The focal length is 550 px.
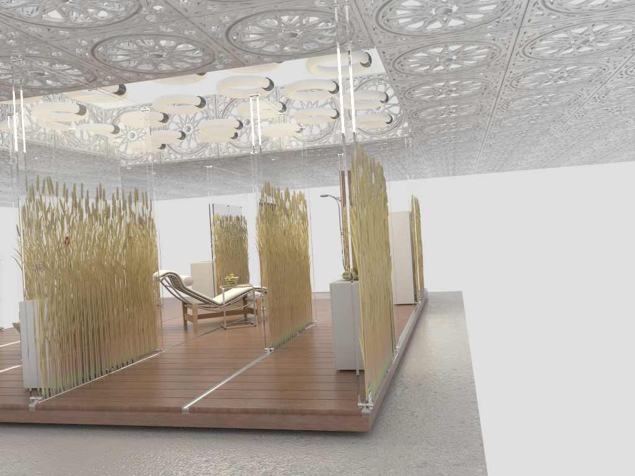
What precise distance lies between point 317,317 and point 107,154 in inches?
153

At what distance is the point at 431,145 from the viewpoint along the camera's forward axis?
10.6 metres

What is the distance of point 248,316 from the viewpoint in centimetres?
843

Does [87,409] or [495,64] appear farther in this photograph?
[495,64]

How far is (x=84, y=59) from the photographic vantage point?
480 centimetres

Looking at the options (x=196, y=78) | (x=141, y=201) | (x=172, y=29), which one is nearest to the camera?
(x=172, y=29)

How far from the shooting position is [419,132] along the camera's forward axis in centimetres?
916

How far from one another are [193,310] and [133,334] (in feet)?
6.43

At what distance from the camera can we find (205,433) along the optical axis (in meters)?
3.70

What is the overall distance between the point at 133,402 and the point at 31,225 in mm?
1529

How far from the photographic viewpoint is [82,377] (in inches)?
180

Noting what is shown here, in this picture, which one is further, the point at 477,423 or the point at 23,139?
the point at 23,139

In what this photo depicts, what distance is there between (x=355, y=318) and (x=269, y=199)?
2.46 metres

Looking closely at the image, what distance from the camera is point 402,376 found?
16.1 feet

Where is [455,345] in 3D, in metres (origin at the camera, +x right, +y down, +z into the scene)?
(1.53, 1.20, 6.11)

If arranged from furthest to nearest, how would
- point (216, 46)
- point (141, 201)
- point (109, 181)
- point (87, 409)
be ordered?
point (141, 201) → point (109, 181) → point (216, 46) → point (87, 409)

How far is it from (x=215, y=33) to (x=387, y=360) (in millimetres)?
2936

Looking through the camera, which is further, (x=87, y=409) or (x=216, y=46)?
(x=216, y=46)

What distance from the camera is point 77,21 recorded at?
404 centimetres

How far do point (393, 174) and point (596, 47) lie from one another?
9.90m

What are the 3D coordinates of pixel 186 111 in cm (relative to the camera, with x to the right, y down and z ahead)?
(-184, -179, 777)

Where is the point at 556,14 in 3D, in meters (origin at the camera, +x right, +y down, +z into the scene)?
(1.92, -1.80, 4.43)

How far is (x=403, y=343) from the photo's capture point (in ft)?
19.0
